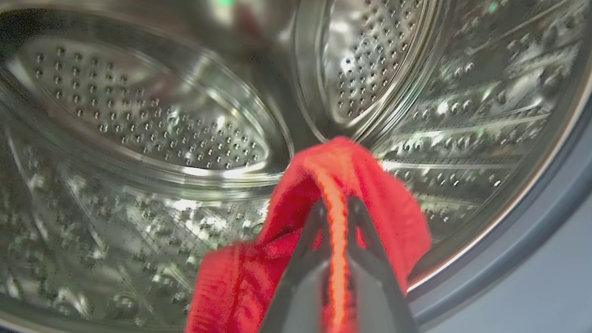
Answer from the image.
Prompt: how much farther is the spot at pixel (456, 242) compared to the spot at pixel (571, 319)
(A) 31.6 centimetres (B) 4.9 centimetres (C) 9.1 centimetres (D) 17.0 centimetres
Response: C

Prompt: Could you check if the spot at pixel (419, 288) is closer to the camera than 11 centimetres?
(A) Yes (B) No
Response: B

Prompt: What's the camera's distance to the spot at pixel (500, 219)?
(A) 22.8 centimetres (B) 11.7 centimetres
Response: A

